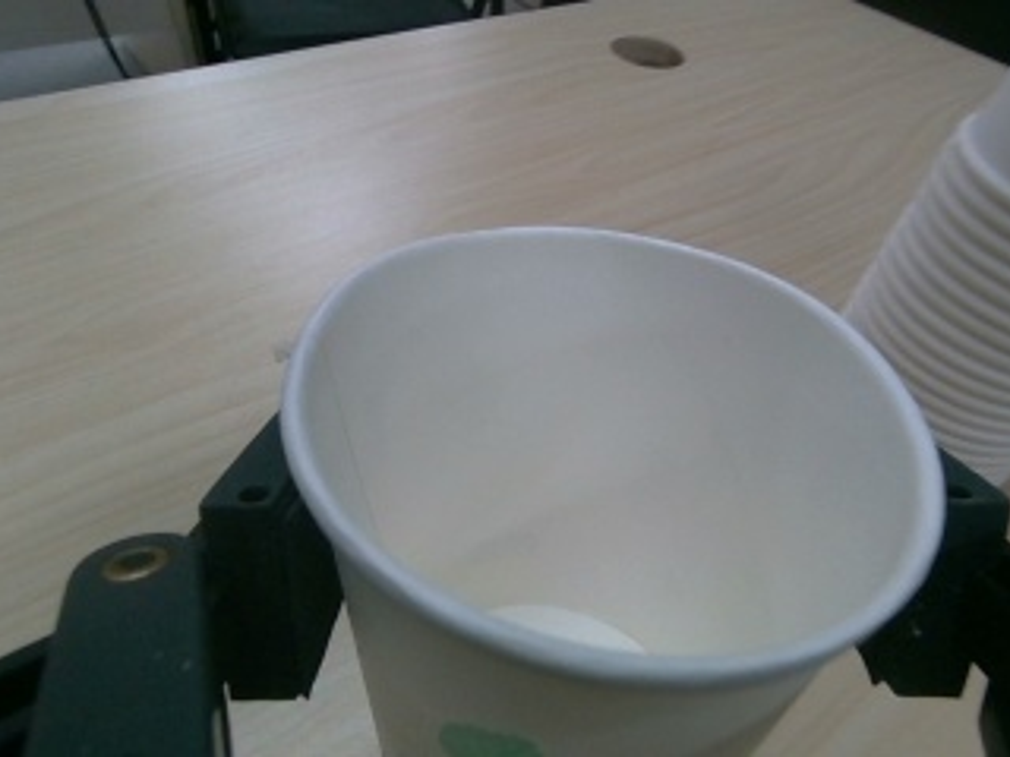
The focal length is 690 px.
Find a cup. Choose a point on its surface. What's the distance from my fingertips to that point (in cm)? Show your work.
Where the fingertips would meet: at (563, 424), depth ≈ 11.4 cm
Cup: at (613, 452), depth ≈ 10.5 cm
Forward = object depth − fingertip depth = 10.5 − 11.4 = -0.9 cm
Right of the fingertips ≈ 0.7 cm
Down from the fingertips ≈ 0.4 cm
Straight-line distance = √(forward² + right² + down²) = √((-0.9)² + 0.7² + 0.4²) = 1.2 cm
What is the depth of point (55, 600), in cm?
17.3
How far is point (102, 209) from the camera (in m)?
0.28
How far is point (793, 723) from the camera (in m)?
0.17
